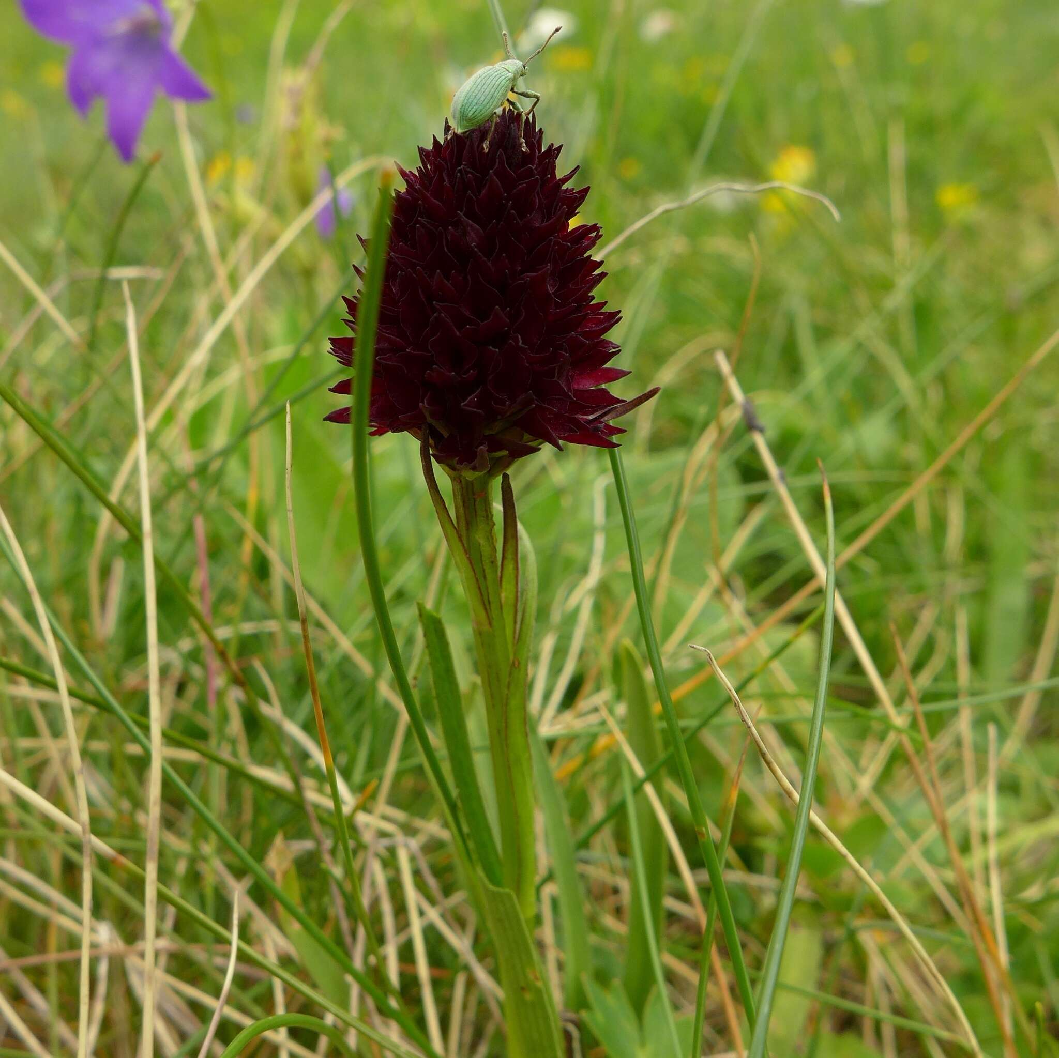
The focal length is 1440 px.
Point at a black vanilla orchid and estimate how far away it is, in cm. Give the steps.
Position in the image: (489, 307)
Edge pixels: (496, 472), (505, 110)
Apparent size = √((505 − 496)² + (472 − 110)²) = 362 px
True size ≈ 2.4 cm
Depth = focal length × true size / apparent size = 1440 × 2.4 / 362 = 9.5 cm
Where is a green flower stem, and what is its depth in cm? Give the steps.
Position in the image: (501, 684)
Edge pixels: (475, 477), (530, 925)
Apparent size = √((530 − 475)² + (925 − 477)²) = 451 px
True size ≈ 3.4 cm
Depth = focal length × true size / apparent size = 1440 × 3.4 / 451 = 10.9 cm
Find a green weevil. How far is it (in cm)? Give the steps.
Position in the image: (495, 93)
Edge pixels: (451, 134), (560, 26)
Apparent size = √((560 − 451)² + (134 − 26)²) = 153 px
True size ≈ 1.0 cm
Depth = focal length × true size / apparent size = 1440 × 1.0 / 153 = 9.4 cm
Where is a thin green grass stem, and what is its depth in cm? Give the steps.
Position in the image: (680, 740)
Edge pixels: (608, 453), (752, 1024)
Apparent size = √((752 − 608)² + (1024 − 453)²) = 589 px
True size ≈ 4.2 cm
Depth = focal length × true size / apparent size = 1440 × 4.2 / 589 = 10.3 cm
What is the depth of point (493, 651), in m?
0.107
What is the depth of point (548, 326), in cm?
9.8
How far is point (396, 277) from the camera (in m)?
0.098
